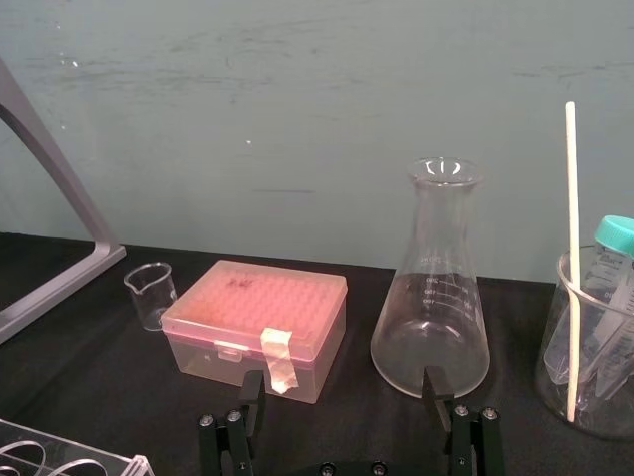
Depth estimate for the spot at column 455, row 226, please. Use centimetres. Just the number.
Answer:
22.9
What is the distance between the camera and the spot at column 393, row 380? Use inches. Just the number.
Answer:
10.8
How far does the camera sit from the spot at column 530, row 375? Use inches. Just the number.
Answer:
10.8
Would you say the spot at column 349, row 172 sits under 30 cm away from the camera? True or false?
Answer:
false
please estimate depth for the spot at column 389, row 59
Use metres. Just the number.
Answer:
0.554
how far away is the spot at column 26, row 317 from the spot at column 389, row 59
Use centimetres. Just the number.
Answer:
52.7
